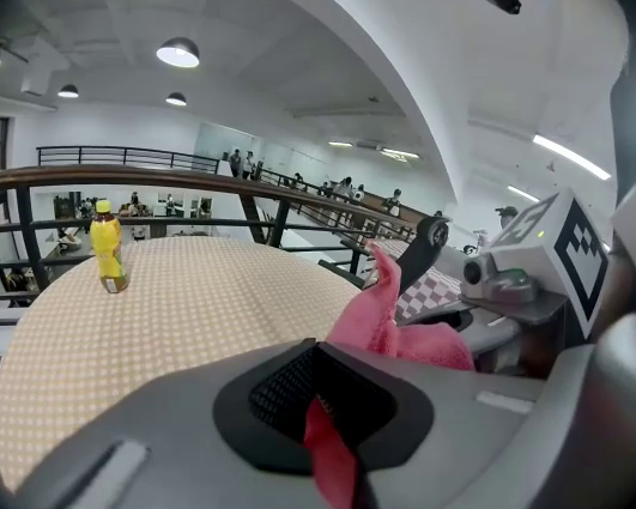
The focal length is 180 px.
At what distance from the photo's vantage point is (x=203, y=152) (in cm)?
560.1

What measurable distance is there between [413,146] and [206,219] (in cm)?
727.2

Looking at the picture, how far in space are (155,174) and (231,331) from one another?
78.3 cm

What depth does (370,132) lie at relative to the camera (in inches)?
233.07

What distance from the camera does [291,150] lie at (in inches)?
278.48

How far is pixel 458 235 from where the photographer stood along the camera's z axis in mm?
5575

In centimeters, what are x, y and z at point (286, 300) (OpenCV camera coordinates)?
(-9.4, 13.8, 53.2)

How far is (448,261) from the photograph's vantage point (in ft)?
5.375

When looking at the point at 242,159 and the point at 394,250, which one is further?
the point at 242,159

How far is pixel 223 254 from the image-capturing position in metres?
0.640

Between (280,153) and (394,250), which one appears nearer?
(394,250)

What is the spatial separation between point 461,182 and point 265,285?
7.349 meters

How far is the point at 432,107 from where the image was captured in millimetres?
1798

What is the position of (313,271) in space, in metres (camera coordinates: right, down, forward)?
(-0.020, 0.071, 0.760)

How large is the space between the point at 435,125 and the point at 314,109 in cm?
520.7

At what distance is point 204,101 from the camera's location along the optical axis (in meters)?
4.229

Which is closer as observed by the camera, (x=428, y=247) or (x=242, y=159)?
(x=428, y=247)

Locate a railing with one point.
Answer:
(113, 177)
